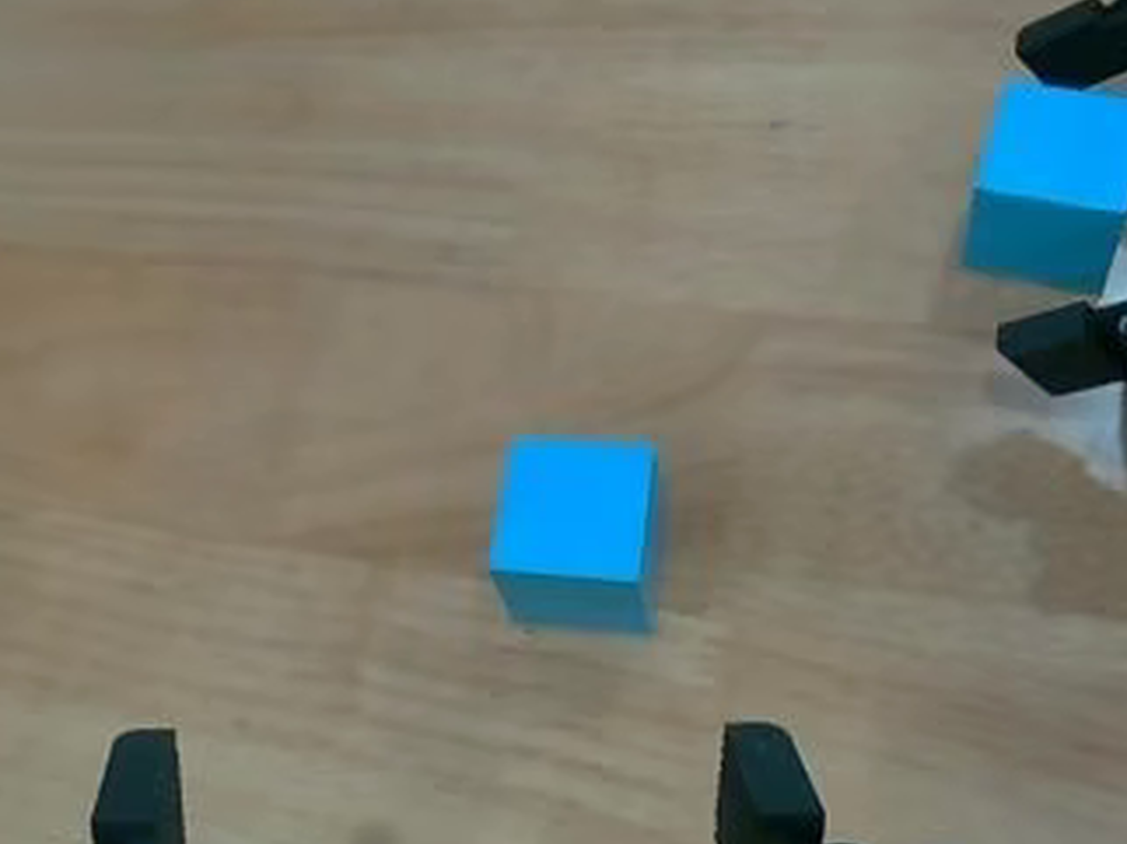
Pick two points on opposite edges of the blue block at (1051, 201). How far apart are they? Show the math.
True size ≈ 4.0 cm
Opposite edges: (1032, 279), (1079, 92)
Size in pixels = √((1079 - 1032)² + (279 - 92)²) = 193 px
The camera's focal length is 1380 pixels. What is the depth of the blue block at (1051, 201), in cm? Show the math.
Distance from the camera = focal length · true size / size in pixels = 1380 · 4.0 / 193 = 28.6 cm
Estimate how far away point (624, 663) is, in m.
0.29
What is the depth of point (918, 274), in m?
0.31
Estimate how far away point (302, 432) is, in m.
0.34
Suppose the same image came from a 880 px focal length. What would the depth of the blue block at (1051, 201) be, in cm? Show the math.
Distance from the camera = focal length · true size / size in pixels = 880 · 4.0 / 193 = 18.2 cm
